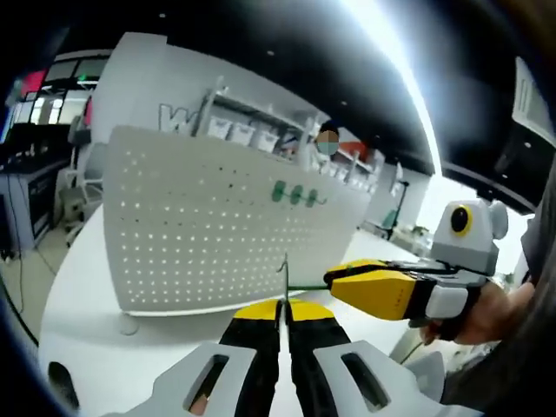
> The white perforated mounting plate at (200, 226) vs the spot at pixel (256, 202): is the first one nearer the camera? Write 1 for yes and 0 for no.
1
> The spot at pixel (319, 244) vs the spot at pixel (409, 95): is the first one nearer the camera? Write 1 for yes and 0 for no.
1
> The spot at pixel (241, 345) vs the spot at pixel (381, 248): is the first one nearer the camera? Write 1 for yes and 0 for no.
1
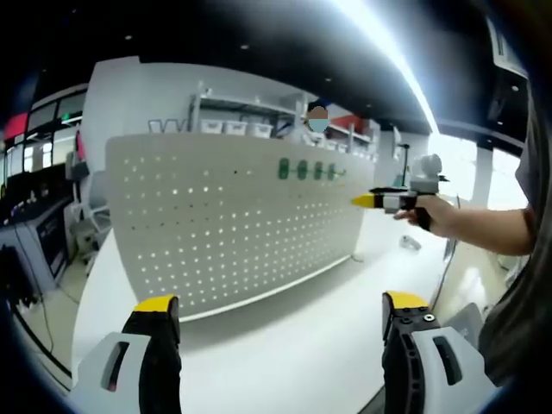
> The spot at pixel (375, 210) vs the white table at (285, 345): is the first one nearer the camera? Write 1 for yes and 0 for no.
0
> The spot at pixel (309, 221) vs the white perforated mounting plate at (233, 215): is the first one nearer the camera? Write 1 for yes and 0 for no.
0
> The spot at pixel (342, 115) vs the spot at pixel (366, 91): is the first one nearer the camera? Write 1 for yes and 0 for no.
0
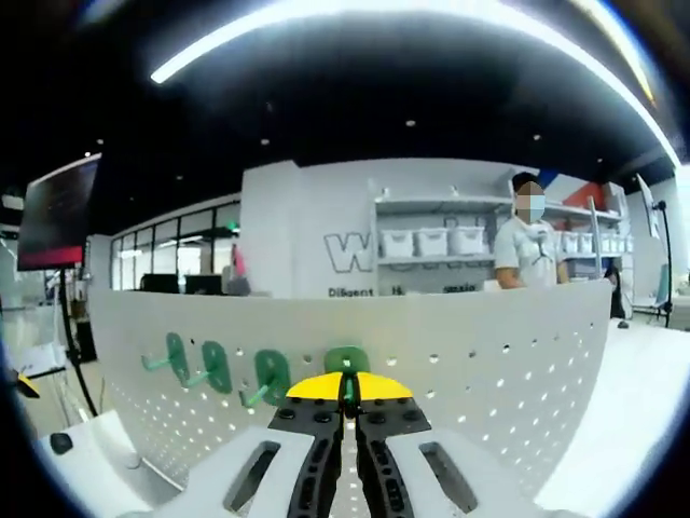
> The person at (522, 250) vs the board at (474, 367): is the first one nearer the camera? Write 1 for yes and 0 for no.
0
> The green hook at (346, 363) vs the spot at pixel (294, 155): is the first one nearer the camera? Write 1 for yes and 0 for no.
1
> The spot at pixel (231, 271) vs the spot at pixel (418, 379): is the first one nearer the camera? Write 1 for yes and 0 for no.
0
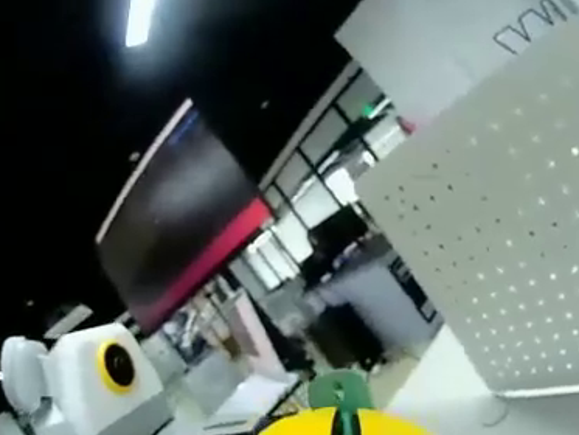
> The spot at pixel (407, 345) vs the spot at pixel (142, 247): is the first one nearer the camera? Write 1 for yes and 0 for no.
0
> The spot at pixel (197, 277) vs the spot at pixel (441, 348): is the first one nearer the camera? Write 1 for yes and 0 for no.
0
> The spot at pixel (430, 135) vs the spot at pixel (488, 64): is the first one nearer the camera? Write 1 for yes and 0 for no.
1
